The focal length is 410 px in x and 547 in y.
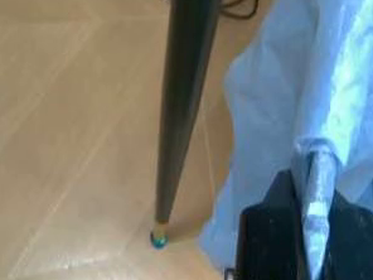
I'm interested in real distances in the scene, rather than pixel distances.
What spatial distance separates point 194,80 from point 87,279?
47.0cm

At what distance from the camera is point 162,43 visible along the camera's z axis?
3.106 ft

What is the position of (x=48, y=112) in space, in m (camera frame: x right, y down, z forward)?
(-0.265, -0.036, 0.886)

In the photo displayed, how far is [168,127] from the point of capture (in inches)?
20.01

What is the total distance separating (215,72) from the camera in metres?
0.934

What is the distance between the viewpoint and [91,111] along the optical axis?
0.893 metres

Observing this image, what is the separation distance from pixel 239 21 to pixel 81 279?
1.790 feet

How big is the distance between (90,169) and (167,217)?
21.4 cm

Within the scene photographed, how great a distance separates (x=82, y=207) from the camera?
834 mm

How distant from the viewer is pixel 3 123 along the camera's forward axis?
0.874m

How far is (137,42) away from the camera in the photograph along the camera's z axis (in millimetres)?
946

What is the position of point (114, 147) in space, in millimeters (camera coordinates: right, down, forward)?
(-140, 13, 873)

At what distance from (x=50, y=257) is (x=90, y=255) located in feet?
0.222

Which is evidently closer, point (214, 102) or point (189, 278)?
point (189, 278)

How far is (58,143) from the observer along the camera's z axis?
87.0 cm

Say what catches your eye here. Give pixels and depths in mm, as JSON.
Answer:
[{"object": "table leg", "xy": [192, 55], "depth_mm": 409}]
